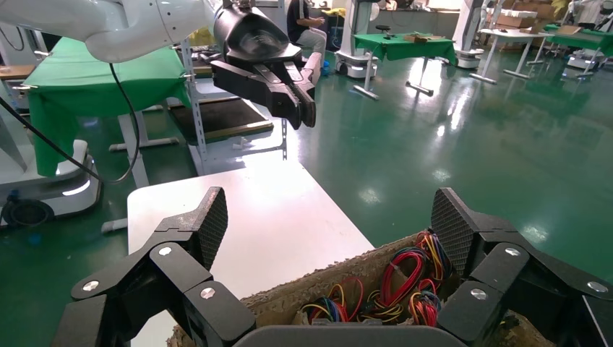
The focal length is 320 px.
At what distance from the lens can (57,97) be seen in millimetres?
1106

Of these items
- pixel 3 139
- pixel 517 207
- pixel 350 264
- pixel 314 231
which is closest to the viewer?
pixel 350 264

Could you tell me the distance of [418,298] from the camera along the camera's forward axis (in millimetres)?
377

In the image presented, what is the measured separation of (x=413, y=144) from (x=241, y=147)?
144.4 centimetres

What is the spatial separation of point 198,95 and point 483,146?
2.302 metres

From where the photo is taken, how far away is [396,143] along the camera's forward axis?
2.603 meters

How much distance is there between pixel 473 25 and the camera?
4624mm

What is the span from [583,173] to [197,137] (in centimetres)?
272.4

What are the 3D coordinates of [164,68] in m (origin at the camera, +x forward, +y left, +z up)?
(1.334, 0.613, 0.463)

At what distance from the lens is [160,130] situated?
2363mm

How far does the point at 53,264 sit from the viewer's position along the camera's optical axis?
1.353m

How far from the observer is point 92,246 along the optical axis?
4.720ft

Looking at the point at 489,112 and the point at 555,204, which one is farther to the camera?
the point at 489,112

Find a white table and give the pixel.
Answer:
(246, 209)

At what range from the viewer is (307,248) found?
808 mm

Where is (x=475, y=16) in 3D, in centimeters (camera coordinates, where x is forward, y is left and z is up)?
(455.8, -243.2, 234.8)

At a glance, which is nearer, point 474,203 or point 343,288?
point 343,288

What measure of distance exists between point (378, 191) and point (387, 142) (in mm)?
698
